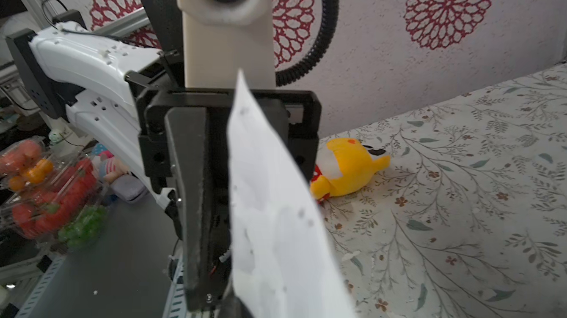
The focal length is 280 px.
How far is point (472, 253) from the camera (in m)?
0.355
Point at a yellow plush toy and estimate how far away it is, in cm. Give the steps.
Position in the image: (348, 163)
Edges: (326, 144), (360, 187)
Size in the image = sqrt((360 - 326)**2 + (187 - 144)**2) = 55 px
Physical size ~ 8.8 cm
Depth = focal length * physical size / size in the image = 280 * 8.8 / 55 = 44.8 cm
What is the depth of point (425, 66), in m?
0.651
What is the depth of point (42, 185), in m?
0.643
